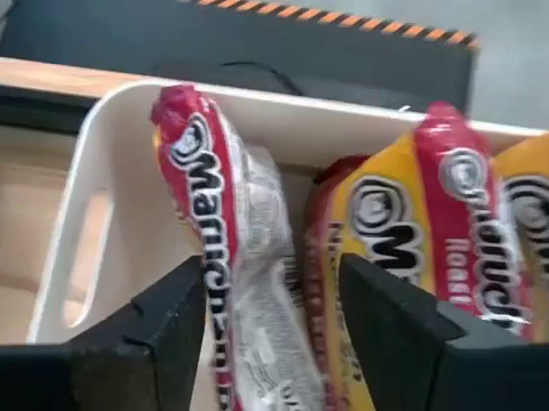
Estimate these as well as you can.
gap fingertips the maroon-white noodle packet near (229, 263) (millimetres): 19
